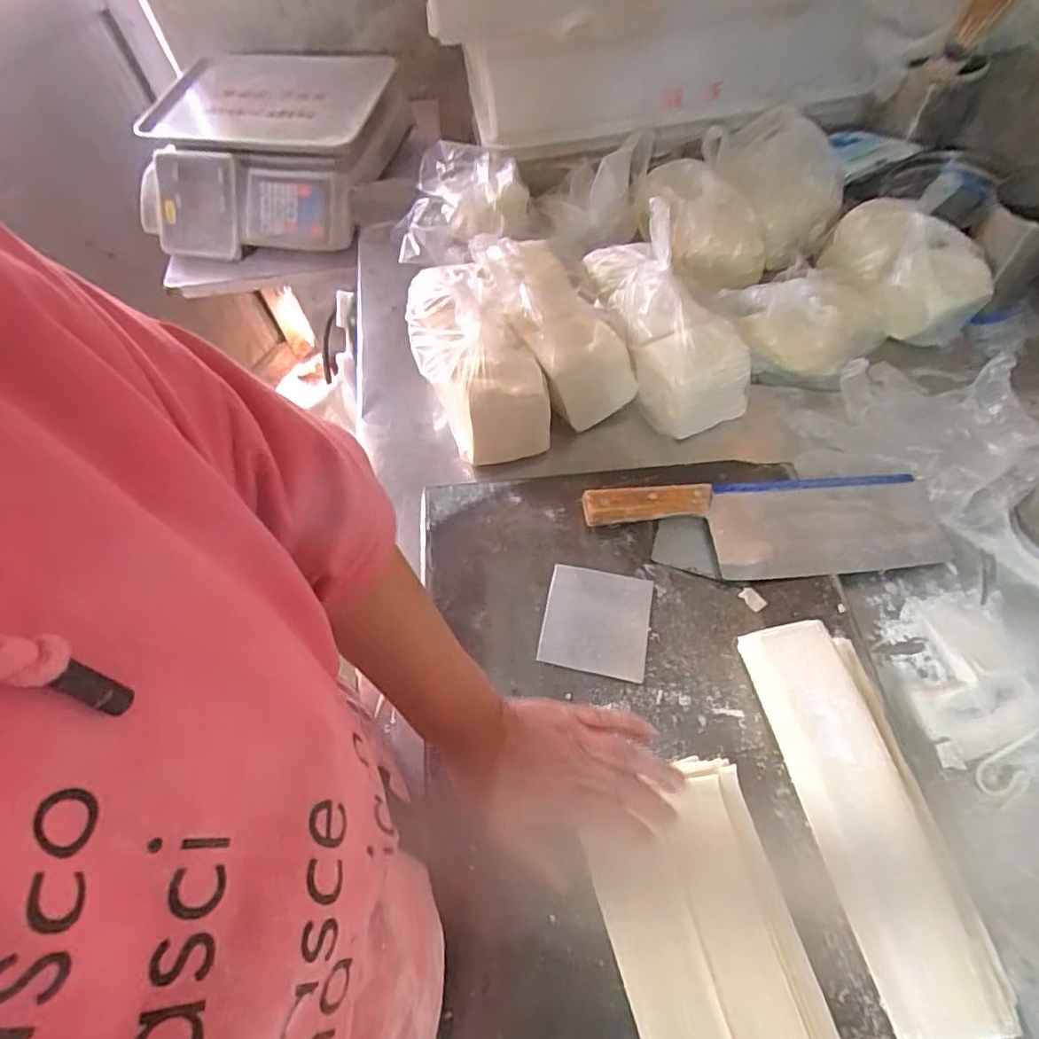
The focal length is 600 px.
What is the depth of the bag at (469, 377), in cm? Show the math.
Opposite edges: (431, 267), (522, 458)
True size across the line of sight ≈ 20.9 cm
Apparent size = √((522 - 431)² + (458 - 267)²) = 212 px
Depth = focal length × true size / apparent size = 600 × 20.9 / 212 = 59.2 cm
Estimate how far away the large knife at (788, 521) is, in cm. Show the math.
Opposite edges: (586, 523), (932, 507)
True size across the line of sight ≈ 30.6 cm
Apparent size = √((932 - 586)² + (523 - 507)²) = 346 px
Depth = focal length × true size / apparent size = 600 × 30.6 / 346 = 53.1 cm
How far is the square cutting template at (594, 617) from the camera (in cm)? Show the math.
Opposite edges: (543, 614), (649, 633)
True size across the line of sight ≈ 8.9 cm
Apparent size = √((649 - 543)² + (633 - 614)²) = 108 px
Depth = focal length × true size / apparent size = 600 × 8.9 / 108 = 49.4 cm
